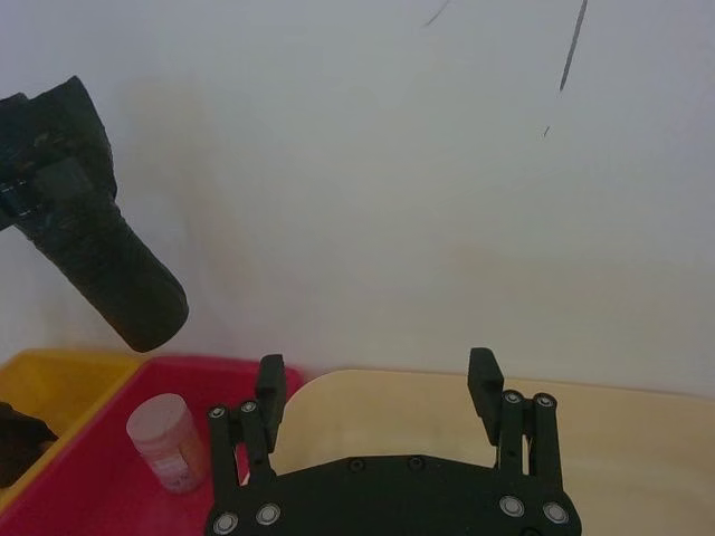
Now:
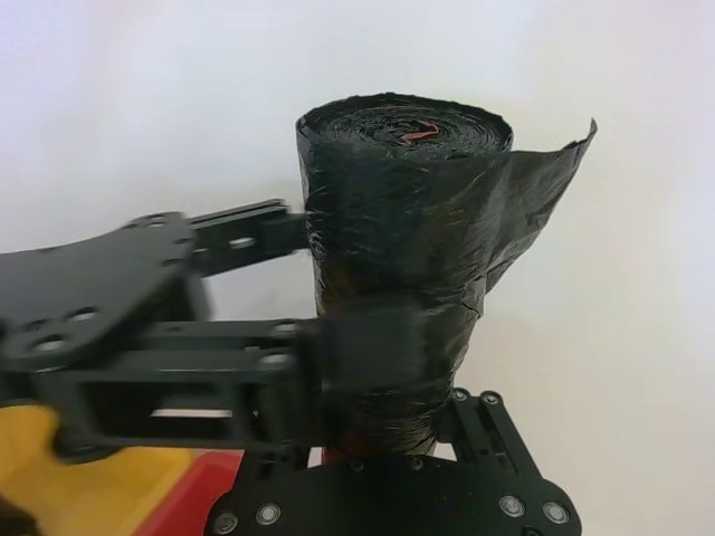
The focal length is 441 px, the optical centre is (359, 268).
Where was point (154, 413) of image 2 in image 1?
on the gripper
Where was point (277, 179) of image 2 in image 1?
[118, 148]
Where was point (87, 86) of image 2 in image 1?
out of view
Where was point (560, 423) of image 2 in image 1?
[340, 262]
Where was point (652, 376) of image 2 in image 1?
[369, 210]
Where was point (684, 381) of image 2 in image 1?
[385, 207]
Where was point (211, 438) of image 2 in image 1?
on the gripper
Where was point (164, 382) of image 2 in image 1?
on the gripper
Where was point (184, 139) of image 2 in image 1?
hidden
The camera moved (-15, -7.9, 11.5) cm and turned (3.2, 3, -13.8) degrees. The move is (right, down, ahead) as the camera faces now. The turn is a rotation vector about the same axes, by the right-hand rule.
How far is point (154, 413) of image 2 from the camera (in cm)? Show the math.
Same point in image 1: it moves with the camera, so can't triangulate
Depth ~ 9.2 cm
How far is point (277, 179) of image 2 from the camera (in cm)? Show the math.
Same point in image 1: (118, 148)
Lens distortion: small
Without the rotation = (118, 148) rotated by (-3.2, -3, 13.8) degrees = (125, 114)
Disparity in x = 125 - 277 = -152 px
Pixels from centre = 125 - 359 = -234 px
Depth = (focal length * move right - pixels from centre * move ahead) / disparity = (441 * (-15) - (-234) * 11.5) / (-152) = (-6615 - (-2691)) / (-152) = -3924 / (-152) = 25.8 cm
